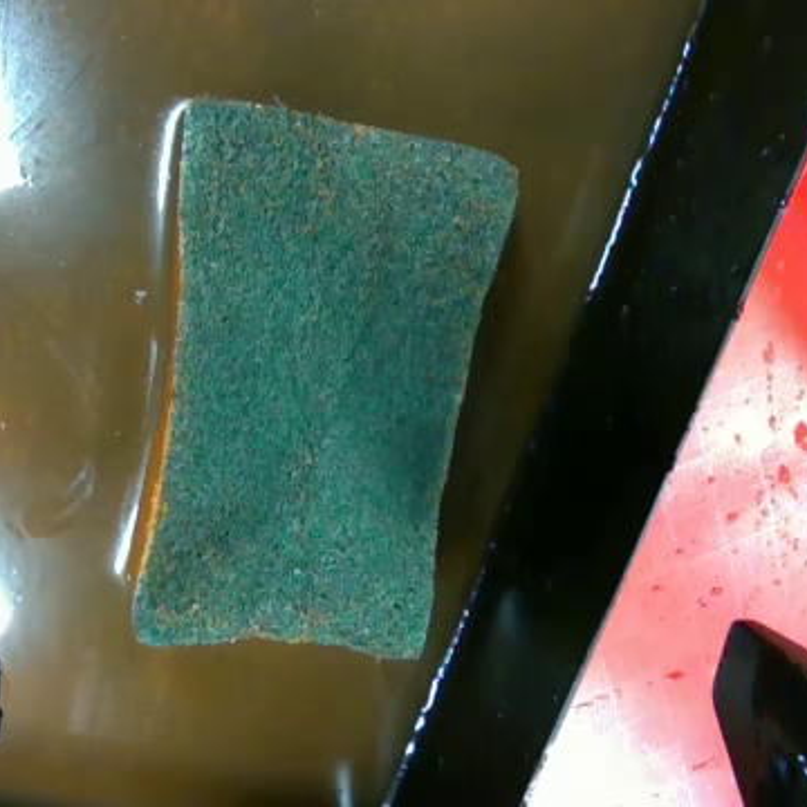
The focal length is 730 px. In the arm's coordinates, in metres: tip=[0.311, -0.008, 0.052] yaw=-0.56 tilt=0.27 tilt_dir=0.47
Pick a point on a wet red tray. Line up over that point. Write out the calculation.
Wet red tray: pixel (758, 539)
Going straight down, the gripper lands at: (310, 514)
Gap right in the picture ≈ 0.110 m
Gap up in the picture ≈ -0.015 m
Picture right, in the arm's axes = (cos(yaw), sin(yaw)) = (cos(-0.56), sin(-0.56)) = (0.847, -0.531)
Picture up, in the arm's axes = (-sin(yaw), cos(yaw)) = (0.531, 0.847)
Move = gap right × picture right + gap up × picture up = 0.110 × (0.847, -0.531) + (-0.015) × (0.531, 0.847) = (0.085, -0.071) m
Goal = tip + move = (0.311, -0.008) + (0.085, -0.071) = (0.396, -0.079) m
Distance to move = √(0.085² + (-0.071)²) = 0.111 m
Already lined up (within 0.02 m)? 0.111 ≥ 0.02, so no
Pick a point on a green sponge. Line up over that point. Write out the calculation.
Green sponge: pixel (319, 368)
Going straight down, the gripper lands at: (310, 514)
Gap right in the picture ≈ 0.003 m
Gap up in the picture ≈ 0.030 m
Picture right, in the arm's axes = (cos(yaw), sin(yaw)) = (cos(-0.56), sin(-0.56)) = (0.847, -0.531)
Picture up, in the arm's axes = (-sin(yaw), cos(yaw)) = (0.531, 0.847)
Move = gap right × picture right + gap up × picture up = 0.003 × (0.847, -0.531) + 0.030 × (0.531, 0.847) = (0.018, 0.024) m
Goal = tip + move = (0.311, -0.008) + (0.018, 0.024) = (0.329, 0.016) m
Distance to move = √(0.018² + 0.024²) = 0.030 m
Already lined up (within 0.02 m)? 0.030 ≥ 0.02, so no
